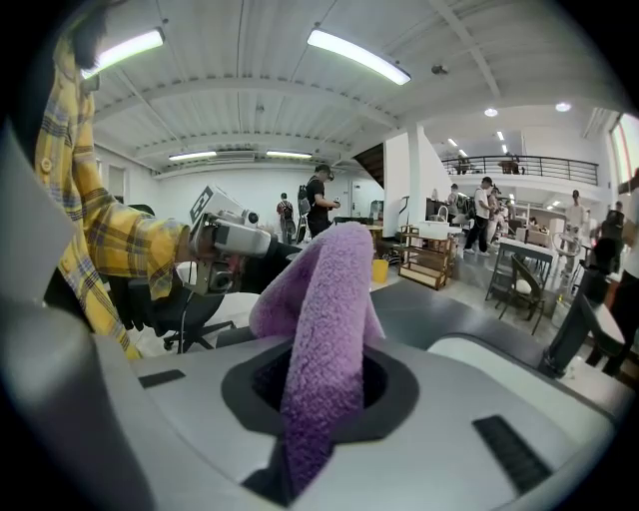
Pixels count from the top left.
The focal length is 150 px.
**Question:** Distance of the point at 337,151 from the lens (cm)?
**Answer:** 368.9 cm.

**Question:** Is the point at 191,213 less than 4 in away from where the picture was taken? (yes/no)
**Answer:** No.

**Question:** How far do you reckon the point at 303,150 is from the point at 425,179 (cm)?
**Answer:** 309.5 cm.

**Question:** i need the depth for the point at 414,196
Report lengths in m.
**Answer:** 2.266 m.

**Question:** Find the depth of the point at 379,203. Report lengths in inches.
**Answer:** 167.5 in.

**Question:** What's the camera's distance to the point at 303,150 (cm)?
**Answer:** 355.4 cm.

